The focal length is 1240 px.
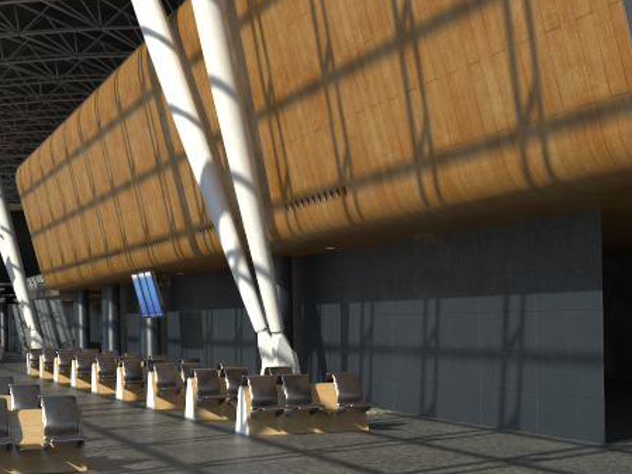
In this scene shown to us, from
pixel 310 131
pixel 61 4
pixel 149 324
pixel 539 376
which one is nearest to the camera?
pixel 539 376

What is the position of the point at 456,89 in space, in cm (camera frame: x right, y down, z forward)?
(170, -179, 1571)

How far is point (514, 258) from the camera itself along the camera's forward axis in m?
18.6

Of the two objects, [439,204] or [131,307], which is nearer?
[439,204]

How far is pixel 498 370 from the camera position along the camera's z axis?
18918 millimetres

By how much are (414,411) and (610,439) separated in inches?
204

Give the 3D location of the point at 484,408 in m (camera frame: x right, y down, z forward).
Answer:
(2.58, 2.65, 19.31)

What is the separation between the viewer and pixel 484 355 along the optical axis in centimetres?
1934

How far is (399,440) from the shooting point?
17032 mm

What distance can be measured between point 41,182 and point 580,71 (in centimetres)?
3358

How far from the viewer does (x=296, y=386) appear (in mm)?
18458

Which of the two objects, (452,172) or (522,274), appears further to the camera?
(522,274)

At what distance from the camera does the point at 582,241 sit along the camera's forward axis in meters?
16.9

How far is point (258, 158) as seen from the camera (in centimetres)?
2284

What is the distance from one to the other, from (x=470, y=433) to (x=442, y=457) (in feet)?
10.1

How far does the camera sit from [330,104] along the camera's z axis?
63.4 feet

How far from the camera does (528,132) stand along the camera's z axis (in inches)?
570

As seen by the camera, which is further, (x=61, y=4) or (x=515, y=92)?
(x=61, y=4)

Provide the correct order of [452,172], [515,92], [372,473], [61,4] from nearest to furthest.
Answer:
[372,473], [515,92], [452,172], [61,4]

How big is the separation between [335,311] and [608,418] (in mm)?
6542

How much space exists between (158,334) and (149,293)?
418 centimetres

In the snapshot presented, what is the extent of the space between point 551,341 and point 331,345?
27.0 feet

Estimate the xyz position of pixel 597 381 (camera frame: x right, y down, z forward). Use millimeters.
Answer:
(3634, 1905, 16546)
